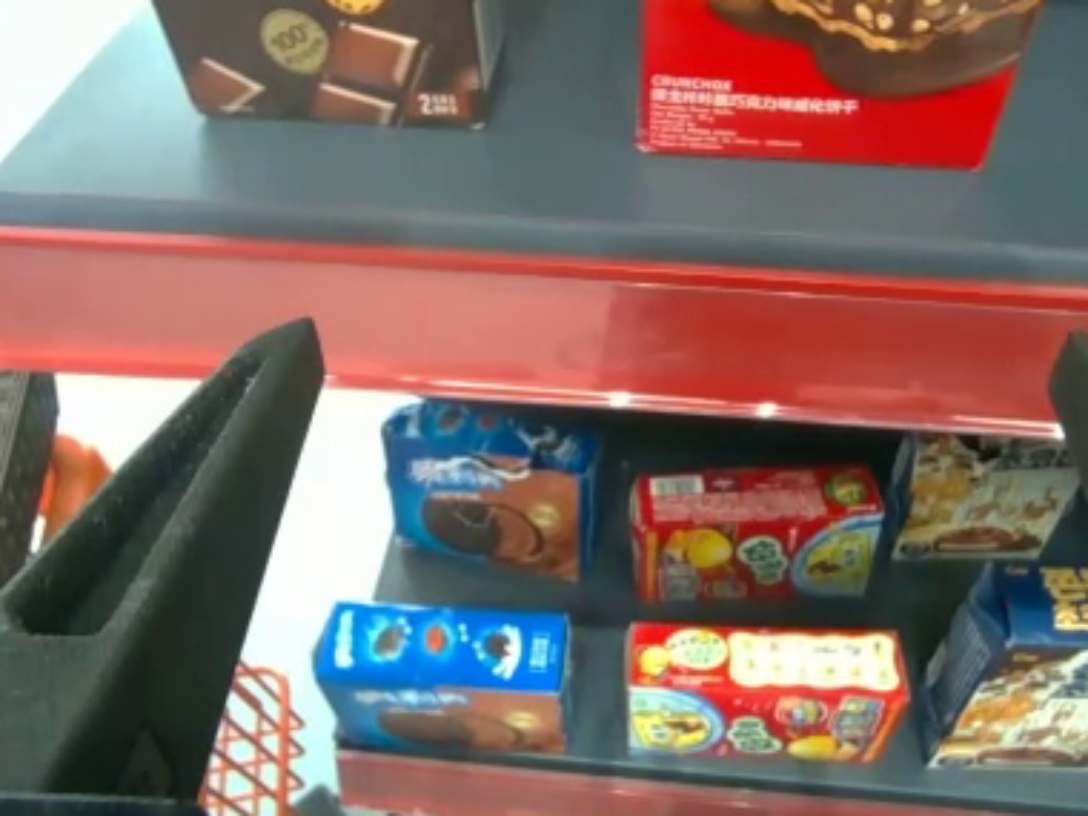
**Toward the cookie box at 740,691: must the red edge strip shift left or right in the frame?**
Right.

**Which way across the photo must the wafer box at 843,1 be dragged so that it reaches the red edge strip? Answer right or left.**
Left.

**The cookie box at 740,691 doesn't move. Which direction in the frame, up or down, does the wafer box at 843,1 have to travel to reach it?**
Down.

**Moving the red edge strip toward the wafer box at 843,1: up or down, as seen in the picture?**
Up.

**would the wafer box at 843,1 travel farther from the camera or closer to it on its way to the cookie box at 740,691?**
Farther.

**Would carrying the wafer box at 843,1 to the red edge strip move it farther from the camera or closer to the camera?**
Farther.

